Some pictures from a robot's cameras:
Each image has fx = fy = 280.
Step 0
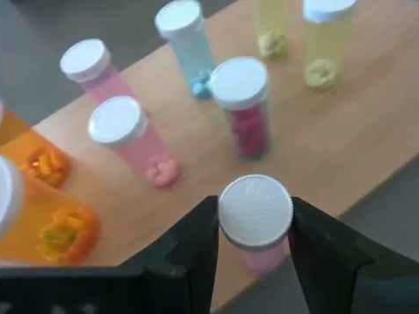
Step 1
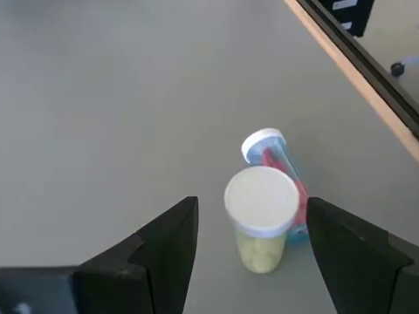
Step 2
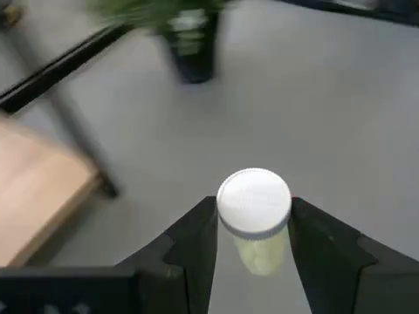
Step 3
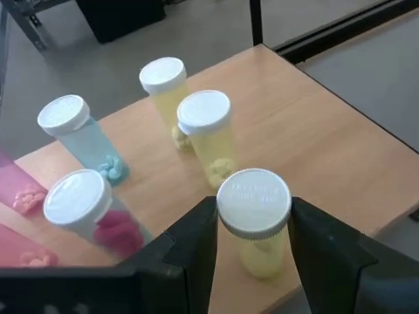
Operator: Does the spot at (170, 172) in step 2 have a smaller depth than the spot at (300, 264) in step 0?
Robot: no
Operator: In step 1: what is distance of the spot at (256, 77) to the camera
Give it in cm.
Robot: 23.5cm
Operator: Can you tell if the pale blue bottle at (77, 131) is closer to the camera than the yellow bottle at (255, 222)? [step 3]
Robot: no
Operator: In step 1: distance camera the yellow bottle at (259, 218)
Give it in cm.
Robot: 9.5cm
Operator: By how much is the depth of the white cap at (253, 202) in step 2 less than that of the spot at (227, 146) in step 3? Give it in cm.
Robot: 5.7cm
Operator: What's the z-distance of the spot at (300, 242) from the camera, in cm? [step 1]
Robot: 14.7cm
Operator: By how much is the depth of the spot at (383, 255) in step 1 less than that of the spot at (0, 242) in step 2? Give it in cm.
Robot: 15.8cm
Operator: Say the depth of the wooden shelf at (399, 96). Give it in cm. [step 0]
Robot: 17.7cm
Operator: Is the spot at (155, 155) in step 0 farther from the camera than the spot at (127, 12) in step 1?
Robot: no
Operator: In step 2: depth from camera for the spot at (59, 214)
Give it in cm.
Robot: 23.0cm
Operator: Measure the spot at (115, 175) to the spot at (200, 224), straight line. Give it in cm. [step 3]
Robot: 13.3cm
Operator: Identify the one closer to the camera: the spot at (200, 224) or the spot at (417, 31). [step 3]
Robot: the spot at (200, 224)
